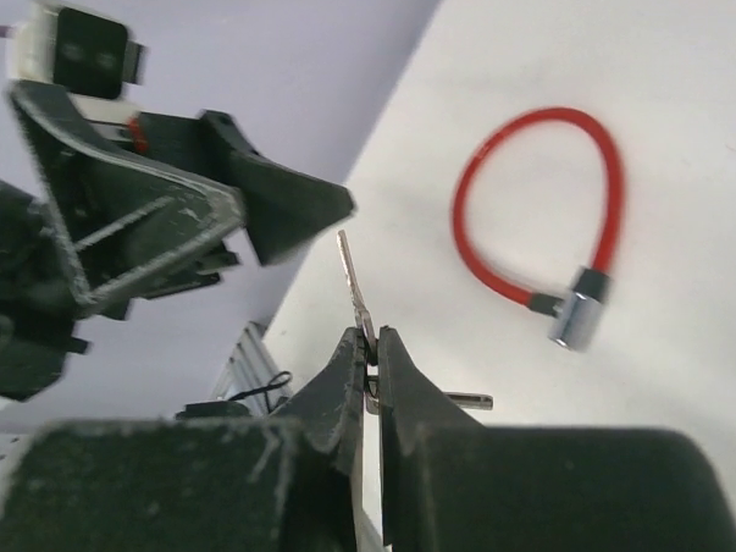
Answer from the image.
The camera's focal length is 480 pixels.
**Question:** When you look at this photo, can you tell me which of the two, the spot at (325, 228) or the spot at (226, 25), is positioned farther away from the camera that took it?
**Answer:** the spot at (226, 25)

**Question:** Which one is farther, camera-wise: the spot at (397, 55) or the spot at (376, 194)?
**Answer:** the spot at (397, 55)

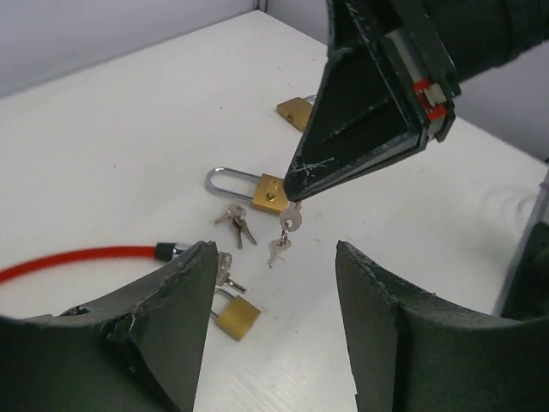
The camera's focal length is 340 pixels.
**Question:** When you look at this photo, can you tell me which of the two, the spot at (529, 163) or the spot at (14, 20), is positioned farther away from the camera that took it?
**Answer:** the spot at (529, 163)

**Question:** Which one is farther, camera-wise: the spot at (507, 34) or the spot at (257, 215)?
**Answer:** the spot at (257, 215)

